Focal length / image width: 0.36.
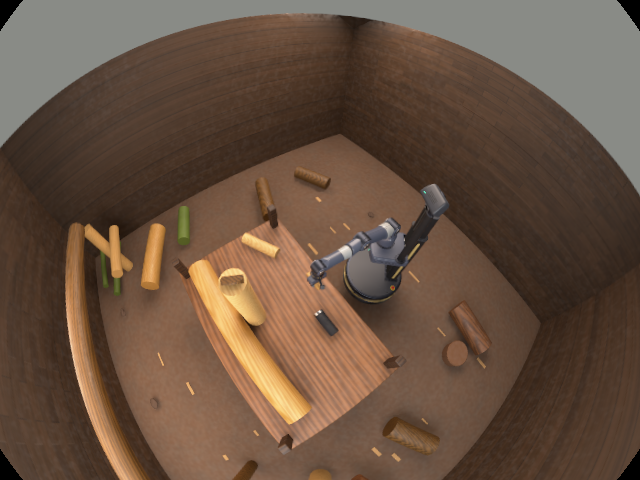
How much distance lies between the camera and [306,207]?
293.1 centimetres

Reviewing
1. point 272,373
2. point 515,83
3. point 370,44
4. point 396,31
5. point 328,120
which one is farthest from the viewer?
point 328,120

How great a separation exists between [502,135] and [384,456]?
3.430m

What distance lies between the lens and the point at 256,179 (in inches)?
125.28

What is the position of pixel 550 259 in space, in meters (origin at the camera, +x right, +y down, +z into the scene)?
(2.779, 0.235, 1.774)

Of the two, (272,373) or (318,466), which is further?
(318,466)

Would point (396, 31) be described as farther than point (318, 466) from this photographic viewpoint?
Yes

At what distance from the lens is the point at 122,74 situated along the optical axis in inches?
47.97

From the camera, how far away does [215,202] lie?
9.541 ft

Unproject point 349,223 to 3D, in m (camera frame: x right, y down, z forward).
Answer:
(0.365, -0.204, 2.828)

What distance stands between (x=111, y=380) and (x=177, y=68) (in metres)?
3.350

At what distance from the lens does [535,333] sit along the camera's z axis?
2.019m

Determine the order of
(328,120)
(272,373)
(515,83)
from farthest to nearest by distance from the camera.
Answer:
1. (328,120)
2. (515,83)
3. (272,373)

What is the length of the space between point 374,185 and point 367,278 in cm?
163.6

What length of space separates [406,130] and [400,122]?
145 mm

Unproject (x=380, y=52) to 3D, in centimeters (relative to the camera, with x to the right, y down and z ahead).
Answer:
(82.3, -255.2, 233.0)

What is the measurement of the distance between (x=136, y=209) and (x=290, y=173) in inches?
90.43

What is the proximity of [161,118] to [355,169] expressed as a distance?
2.789 meters

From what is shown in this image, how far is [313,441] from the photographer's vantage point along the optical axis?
1.493 meters

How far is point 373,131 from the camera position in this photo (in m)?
3.332

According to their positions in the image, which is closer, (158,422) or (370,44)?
(158,422)

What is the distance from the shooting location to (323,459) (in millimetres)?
1390

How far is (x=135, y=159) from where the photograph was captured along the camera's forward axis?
6.488ft
